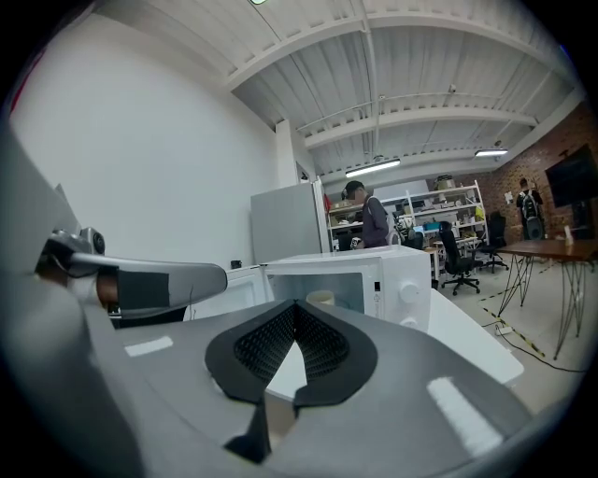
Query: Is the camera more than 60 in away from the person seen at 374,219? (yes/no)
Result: No
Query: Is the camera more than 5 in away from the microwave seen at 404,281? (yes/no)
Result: Yes
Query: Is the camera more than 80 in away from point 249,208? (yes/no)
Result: No
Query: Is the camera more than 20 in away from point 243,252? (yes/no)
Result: Yes
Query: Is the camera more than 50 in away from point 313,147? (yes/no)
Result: Yes
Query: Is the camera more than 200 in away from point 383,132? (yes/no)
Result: No
